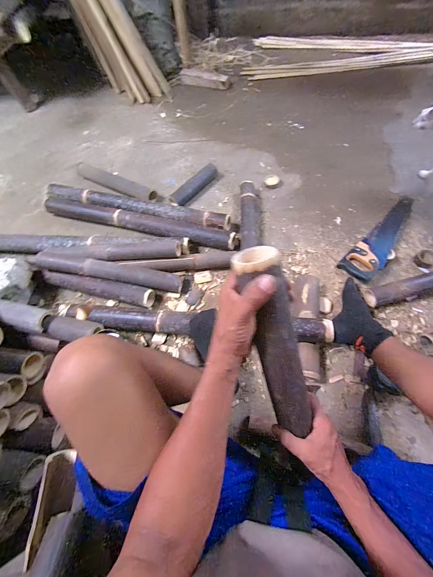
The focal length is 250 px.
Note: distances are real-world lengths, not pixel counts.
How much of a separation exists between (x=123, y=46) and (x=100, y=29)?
0.351 feet

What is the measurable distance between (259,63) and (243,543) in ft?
6.55

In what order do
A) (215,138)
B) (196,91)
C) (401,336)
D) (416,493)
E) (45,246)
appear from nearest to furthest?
1. (416,493)
2. (401,336)
3. (45,246)
4. (215,138)
5. (196,91)

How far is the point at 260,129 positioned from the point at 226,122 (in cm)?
17.9

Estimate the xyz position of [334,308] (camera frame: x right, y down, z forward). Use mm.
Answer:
(368, 59, 777)

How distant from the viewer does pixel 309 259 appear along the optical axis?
0.86 m

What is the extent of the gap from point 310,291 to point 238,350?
19.76 inches

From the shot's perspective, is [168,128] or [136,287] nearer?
[136,287]

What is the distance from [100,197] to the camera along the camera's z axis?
998 millimetres

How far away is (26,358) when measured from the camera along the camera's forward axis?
25.98 inches

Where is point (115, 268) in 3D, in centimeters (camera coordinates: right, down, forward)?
(-32.1, -6.8, 81.0)

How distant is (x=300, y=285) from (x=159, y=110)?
124.4cm

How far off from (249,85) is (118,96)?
0.75 m

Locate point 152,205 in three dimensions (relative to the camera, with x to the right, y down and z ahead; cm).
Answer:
(-24.2, -32.2, 95.2)

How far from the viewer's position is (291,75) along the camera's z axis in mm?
1401

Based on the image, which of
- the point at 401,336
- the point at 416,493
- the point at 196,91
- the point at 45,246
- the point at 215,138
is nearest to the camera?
the point at 416,493

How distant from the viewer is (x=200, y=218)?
2.997ft

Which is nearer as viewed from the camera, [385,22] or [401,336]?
[401,336]

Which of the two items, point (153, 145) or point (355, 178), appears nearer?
point (355, 178)

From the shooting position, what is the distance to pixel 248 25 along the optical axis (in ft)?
4.80

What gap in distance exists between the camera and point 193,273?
88.7 centimetres

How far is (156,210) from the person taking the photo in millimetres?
951

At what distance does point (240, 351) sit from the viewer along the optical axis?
330 mm
